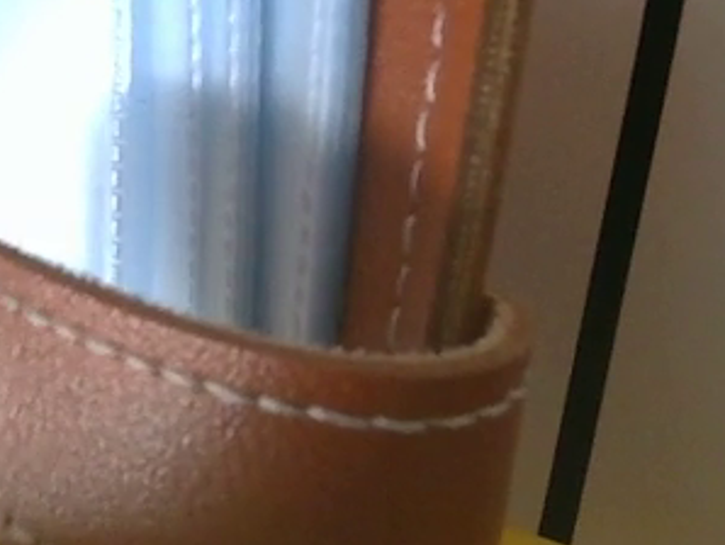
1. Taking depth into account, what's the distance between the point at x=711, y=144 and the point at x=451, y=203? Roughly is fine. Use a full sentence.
The segment joining the point at x=711, y=144 and the point at x=451, y=203 has a length of 4 centimetres.
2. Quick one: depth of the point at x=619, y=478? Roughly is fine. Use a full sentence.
The point at x=619, y=478 sits 10 centimetres from the camera.
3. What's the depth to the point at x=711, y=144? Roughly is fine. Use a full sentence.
The image puts the point at x=711, y=144 at a depth of 9 centimetres.
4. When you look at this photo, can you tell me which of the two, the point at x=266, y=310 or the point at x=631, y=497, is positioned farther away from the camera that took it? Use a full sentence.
Ranking the point at x=266, y=310 and the point at x=631, y=497 by depth, the farther comes out as the point at x=631, y=497.
